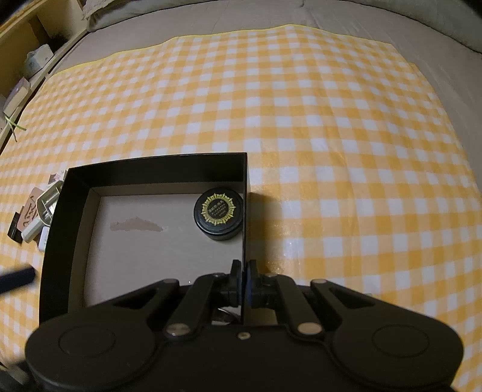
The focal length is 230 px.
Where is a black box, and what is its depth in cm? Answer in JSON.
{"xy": [94, 261], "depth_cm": 18.3}
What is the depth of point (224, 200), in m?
0.177
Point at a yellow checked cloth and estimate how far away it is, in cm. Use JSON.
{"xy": [367, 195], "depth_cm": 20.4}
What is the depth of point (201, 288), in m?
0.083
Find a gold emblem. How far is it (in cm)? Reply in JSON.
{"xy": [218, 213], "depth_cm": 17.6}
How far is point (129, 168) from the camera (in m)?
0.166
